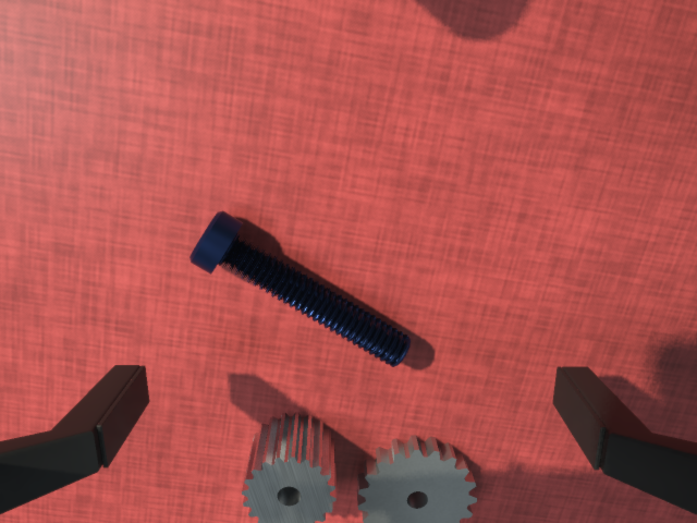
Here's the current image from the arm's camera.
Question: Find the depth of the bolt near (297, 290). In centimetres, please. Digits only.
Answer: 15

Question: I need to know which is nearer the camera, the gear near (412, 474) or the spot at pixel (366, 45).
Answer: spot at pixel (366, 45)

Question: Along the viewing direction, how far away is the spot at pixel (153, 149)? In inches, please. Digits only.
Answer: 6

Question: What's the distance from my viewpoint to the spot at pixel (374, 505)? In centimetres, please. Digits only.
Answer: 17

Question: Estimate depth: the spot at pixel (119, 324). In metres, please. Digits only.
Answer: 0.16

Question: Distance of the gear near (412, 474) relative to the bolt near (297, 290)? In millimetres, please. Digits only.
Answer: 69

